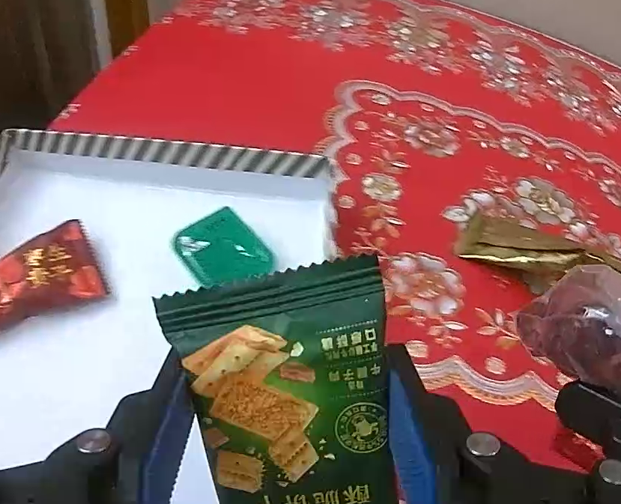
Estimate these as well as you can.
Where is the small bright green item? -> In the white tray
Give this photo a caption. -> A gripper holds a dark green snack packet over a table with a floral red cloth and a white tray.
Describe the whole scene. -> A black gripper holds a dark green packet with pictures of crackers on it. Behind it, a white tray with a striped rim holds a red wrapped item and a small green one. The tray sits on a red cloth with a floral pattern, and more wrapped items, including a gold one, lie on the right.
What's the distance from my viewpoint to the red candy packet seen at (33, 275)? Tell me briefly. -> Close to 21.2 cm.
